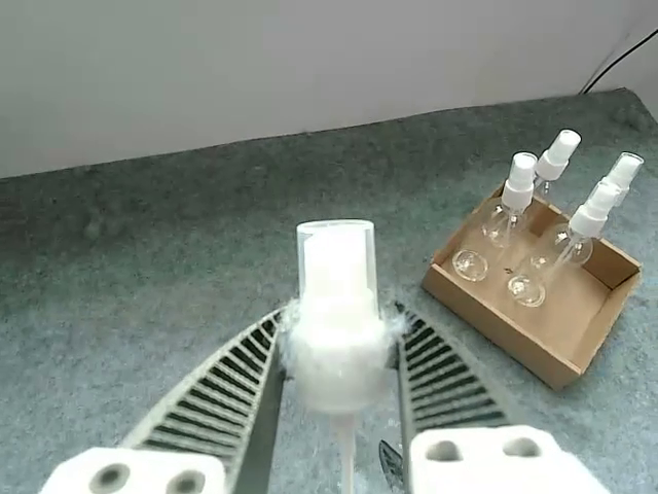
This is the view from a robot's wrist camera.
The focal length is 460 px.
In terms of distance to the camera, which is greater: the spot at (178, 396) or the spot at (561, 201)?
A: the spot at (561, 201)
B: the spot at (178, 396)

A

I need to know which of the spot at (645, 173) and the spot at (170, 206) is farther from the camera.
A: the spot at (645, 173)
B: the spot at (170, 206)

A

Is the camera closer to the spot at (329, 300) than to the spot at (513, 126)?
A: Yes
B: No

A

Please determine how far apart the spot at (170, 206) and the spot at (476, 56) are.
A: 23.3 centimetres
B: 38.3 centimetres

B

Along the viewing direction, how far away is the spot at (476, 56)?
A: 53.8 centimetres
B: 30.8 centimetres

A

